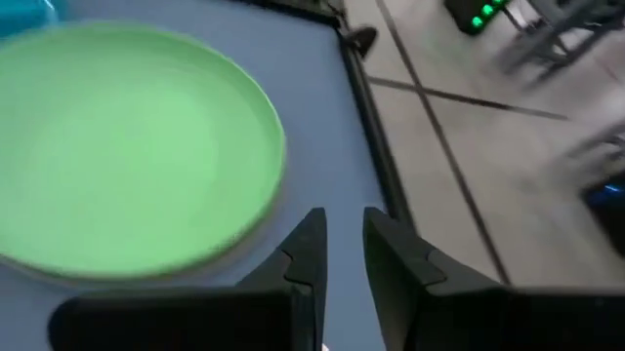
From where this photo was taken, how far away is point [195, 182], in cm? 30.1
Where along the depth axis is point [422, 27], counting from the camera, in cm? 274.0
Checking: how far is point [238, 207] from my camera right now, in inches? 11.0
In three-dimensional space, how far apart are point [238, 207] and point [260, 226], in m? 0.033
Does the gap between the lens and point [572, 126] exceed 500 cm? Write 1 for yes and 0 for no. 0
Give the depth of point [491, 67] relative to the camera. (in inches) 112.5
